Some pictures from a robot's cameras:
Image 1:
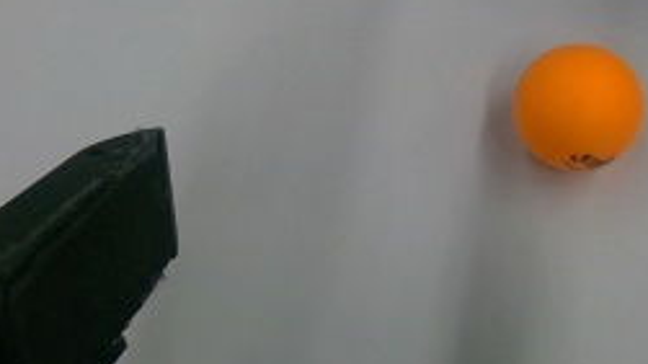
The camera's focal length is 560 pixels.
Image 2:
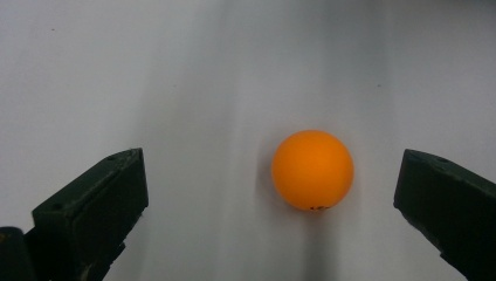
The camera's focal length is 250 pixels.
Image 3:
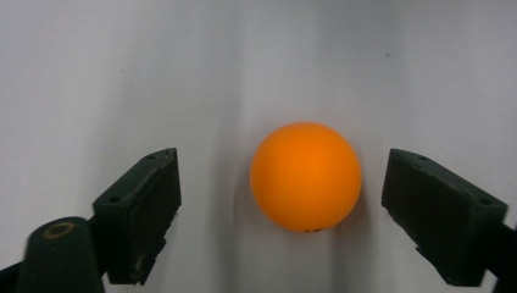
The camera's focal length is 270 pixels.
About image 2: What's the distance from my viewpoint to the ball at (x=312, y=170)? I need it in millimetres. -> 113 mm
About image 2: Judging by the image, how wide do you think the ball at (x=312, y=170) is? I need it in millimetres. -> 39 mm
